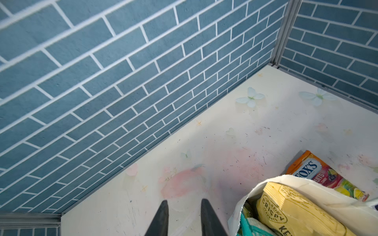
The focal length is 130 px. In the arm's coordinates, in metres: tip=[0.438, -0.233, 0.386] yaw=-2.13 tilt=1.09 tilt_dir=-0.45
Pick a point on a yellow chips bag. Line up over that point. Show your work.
Yellow chips bag: pixel (290, 206)
Where the gripper would land: (209, 223)
Offset right in the picture ≈ 0.128 m
Offset up in the picture ≈ 0.010 m
Picture right, in the arm's axes = (cos(yaw), sin(yaw)) = (cos(-2.13), sin(-2.13)) = (-0.531, -0.848)
Picture up, in the arm's axes = (-sin(yaw), cos(yaw)) = (0.848, -0.531)
Move = offset right * picture right + offset up * picture up = 0.128 * (-0.531, -0.848) + 0.010 * (0.848, -0.531) = (-0.059, -0.114) m
New position = tip + move = (0.438, -0.233) + (-0.059, -0.114) = (0.379, -0.347) m
Length of the move = sqrt((-0.059)^2 + (-0.114)^2) = 0.128 m
Lined up before moving (within 0.02 m)? 0.128 >= 0.02, so no
